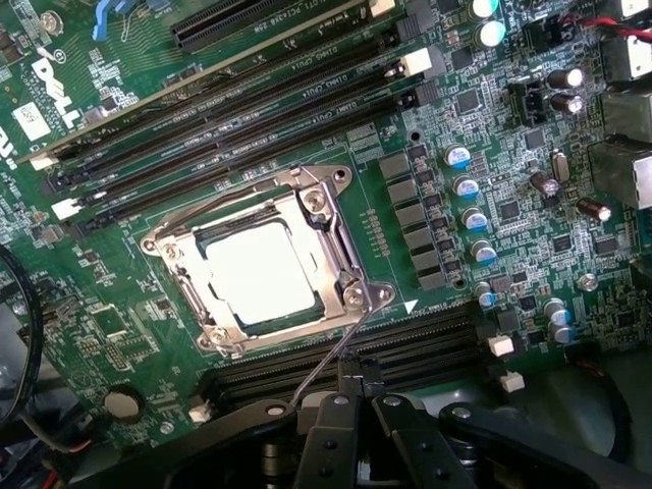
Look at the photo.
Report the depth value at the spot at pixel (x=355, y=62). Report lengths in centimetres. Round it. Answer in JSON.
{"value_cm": 14}

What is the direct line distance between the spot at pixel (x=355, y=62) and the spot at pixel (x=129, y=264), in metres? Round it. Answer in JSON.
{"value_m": 0.14}

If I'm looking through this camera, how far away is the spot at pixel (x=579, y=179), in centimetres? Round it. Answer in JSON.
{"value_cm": 15}

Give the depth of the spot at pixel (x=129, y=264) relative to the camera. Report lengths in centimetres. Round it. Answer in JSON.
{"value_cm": 19}

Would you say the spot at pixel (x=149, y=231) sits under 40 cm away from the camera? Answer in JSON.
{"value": true}

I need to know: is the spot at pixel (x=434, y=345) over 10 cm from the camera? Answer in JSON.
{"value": true}

